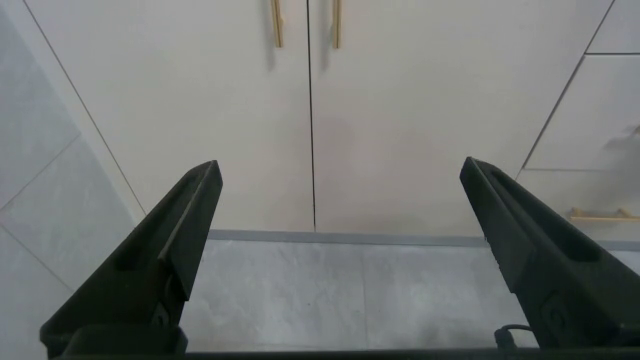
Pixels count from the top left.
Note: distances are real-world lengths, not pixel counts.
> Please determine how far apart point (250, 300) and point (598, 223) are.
27.5 inches or so.
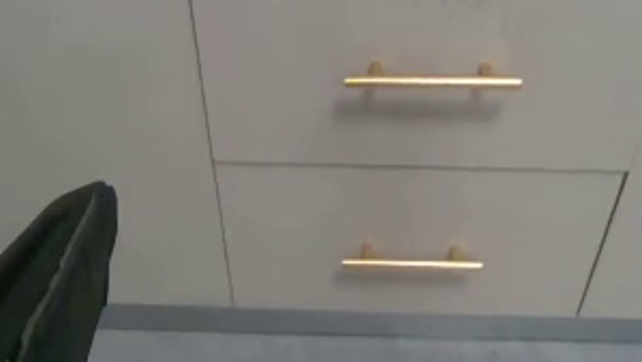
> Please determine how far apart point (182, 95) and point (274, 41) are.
3.7 inches or so.
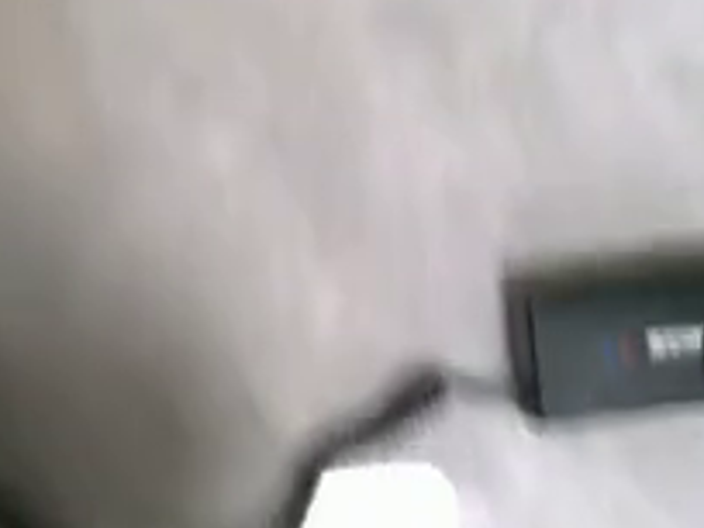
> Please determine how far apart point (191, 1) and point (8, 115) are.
5.6 inches or so.
